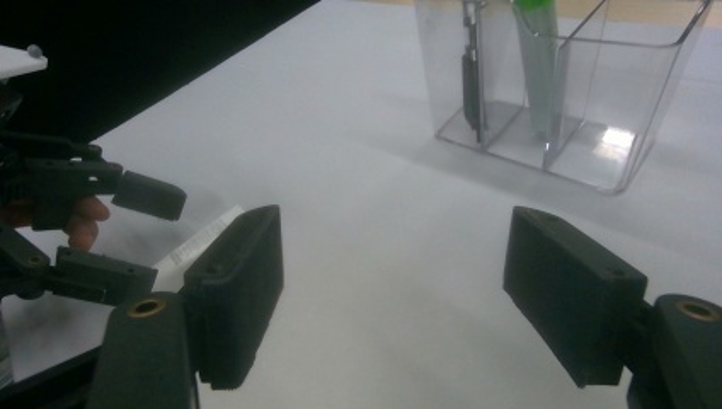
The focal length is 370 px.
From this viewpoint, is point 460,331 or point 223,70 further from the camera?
point 223,70

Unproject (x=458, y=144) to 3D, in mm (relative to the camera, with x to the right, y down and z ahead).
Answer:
(71, -44, 267)

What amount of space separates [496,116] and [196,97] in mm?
348

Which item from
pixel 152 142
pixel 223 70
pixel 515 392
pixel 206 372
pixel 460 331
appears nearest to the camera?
pixel 206 372

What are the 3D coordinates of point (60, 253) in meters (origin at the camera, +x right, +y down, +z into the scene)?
(-0.137, 0.022, 0.168)

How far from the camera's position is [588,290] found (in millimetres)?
69

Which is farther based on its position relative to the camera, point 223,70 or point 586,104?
point 223,70

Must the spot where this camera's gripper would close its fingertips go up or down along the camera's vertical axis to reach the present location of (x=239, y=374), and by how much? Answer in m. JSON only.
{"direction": "down", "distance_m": 0.026}

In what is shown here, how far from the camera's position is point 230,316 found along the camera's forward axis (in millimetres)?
67

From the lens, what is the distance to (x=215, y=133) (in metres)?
0.362

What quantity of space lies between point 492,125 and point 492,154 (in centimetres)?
2.5

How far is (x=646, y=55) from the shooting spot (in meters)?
0.152

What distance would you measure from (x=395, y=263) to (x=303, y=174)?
0.113 m

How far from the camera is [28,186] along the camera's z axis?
20.3 cm

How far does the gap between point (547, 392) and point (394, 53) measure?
33.4 cm

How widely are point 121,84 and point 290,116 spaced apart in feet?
1.982

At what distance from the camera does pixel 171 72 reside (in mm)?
823

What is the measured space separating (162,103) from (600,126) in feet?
1.475

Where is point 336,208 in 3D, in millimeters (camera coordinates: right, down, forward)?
(-16, 3, 253)

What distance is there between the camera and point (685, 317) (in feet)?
0.195

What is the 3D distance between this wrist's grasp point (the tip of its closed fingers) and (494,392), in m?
0.098

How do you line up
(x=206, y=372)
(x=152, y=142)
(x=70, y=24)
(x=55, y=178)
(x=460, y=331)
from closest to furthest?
1. (x=206, y=372)
2. (x=460, y=331)
3. (x=55, y=178)
4. (x=152, y=142)
5. (x=70, y=24)

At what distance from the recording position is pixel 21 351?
235 millimetres

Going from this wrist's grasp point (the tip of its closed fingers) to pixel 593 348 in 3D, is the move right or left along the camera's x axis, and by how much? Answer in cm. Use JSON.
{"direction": "right", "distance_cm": 3.5}

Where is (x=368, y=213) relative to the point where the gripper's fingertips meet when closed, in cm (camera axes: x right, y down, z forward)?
(-0.3, 0.0, 13.0)

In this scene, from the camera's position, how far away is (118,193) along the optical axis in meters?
0.236

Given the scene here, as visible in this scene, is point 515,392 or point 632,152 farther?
point 632,152
